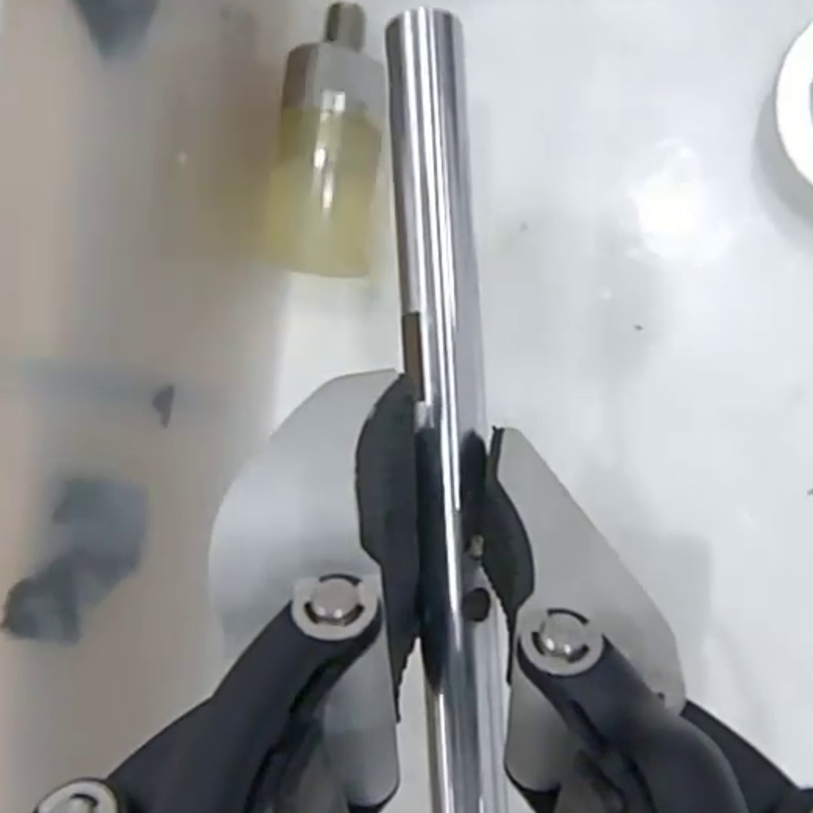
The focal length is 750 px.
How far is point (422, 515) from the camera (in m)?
0.124
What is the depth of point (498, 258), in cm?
17.5
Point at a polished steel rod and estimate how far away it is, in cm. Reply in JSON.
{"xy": [431, 233], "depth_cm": 12.4}
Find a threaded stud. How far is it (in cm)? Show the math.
Position in the image: (325, 172)
Edge pixels: (311, 275), (347, 3)
Apparent span = √((347 - 311)² + (275 - 3)²) = 274 px
Real span ≈ 6.9 cm
Depth = focal length × real span / apparent span = 750 × 6.9 / 274 = 18.9 cm
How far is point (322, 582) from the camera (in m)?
0.092
